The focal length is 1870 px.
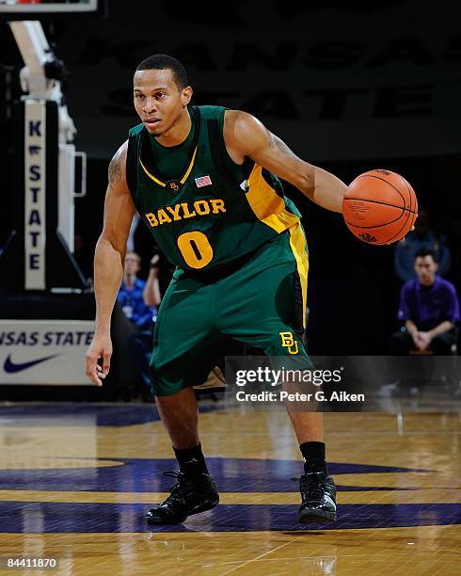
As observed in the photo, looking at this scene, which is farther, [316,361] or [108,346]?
[316,361]

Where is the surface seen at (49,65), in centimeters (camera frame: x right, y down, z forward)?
(-173, -212, 1785)

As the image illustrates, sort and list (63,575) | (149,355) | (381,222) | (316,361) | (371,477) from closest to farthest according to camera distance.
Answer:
1. (63,575)
2. (381,222)
3. (371,477)
4. (149,355)
5. (316,361)

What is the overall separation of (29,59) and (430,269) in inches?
173

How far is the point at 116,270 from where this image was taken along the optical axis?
7.68 metres

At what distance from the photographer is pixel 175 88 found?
734cm

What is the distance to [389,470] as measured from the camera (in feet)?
32.5

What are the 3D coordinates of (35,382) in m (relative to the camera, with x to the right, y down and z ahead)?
(-1.82, 0.88, 17.47)

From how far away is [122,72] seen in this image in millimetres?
25232

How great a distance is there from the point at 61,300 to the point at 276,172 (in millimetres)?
10230

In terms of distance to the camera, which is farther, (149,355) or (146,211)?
(149,355)

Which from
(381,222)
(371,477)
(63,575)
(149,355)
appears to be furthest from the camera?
(149,355)

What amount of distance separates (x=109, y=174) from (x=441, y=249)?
1349 cm

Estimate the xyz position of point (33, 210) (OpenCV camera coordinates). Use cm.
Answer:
(-189, -74, 1792)

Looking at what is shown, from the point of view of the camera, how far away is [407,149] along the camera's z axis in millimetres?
23847

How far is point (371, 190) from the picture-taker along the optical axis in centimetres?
729

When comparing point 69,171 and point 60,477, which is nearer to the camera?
point 60,477

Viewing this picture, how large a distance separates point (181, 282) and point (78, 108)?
56.9 ft

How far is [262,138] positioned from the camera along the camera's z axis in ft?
24.0

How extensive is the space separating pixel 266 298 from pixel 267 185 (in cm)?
49

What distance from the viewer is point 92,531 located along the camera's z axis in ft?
23.2

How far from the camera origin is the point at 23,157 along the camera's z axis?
58.8 ft

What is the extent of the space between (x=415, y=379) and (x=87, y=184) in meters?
7.31
